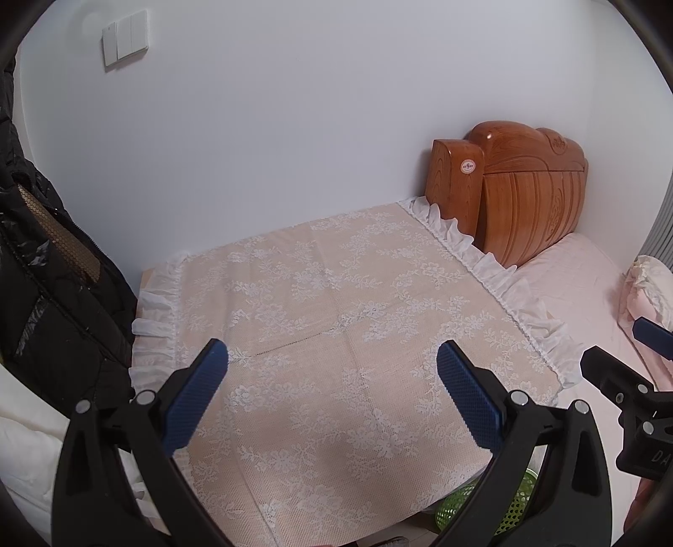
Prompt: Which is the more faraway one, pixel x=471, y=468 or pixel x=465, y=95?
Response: Pixel x=465, y=95, it's more distant.

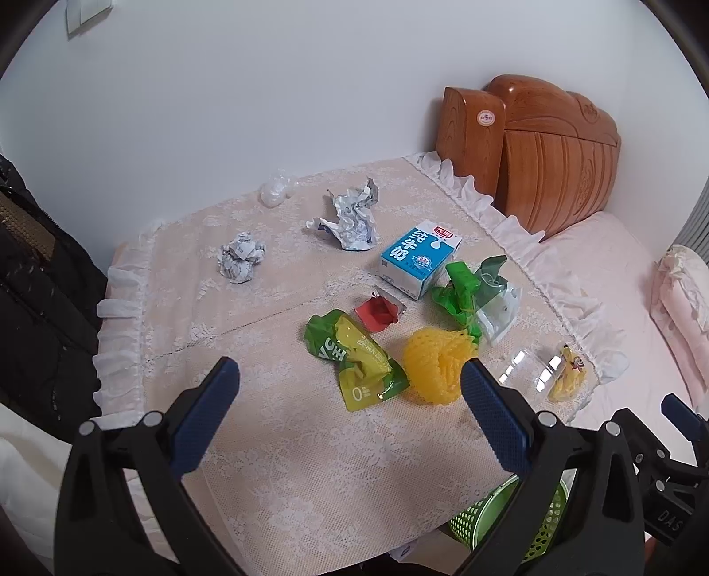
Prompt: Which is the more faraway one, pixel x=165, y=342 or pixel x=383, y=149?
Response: Pixel x=383, y=149, it's more distant.

